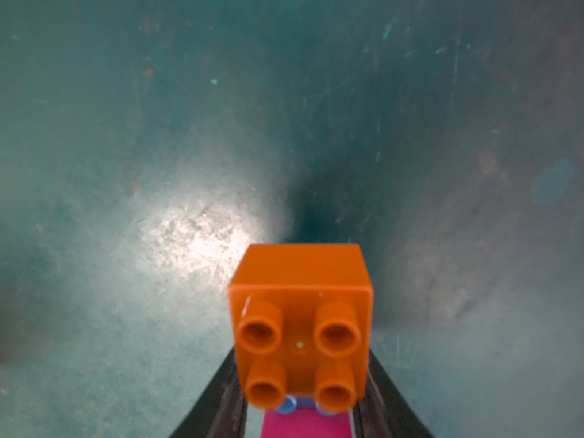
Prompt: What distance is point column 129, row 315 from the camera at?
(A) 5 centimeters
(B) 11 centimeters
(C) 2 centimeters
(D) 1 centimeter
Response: (B) 11 centimeters

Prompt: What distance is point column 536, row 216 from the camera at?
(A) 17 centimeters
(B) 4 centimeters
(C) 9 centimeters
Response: (C) 9 centimeters

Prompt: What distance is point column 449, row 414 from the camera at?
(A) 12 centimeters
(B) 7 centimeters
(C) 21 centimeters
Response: (A) 12 centimeters

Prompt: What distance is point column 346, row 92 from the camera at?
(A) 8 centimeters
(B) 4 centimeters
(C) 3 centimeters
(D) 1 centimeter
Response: (A) 8 centimeters

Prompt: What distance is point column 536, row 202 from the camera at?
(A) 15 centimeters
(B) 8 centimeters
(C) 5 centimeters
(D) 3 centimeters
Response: (B) 8 centimeters

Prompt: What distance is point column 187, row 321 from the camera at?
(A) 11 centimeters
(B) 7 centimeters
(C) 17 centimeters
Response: (A) 11 centimeters

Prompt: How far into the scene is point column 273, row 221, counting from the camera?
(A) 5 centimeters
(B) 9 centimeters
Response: (B) 9 centimeters

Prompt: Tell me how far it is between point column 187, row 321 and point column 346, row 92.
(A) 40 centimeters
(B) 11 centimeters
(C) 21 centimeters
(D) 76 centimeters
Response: (B) 11 centimeters

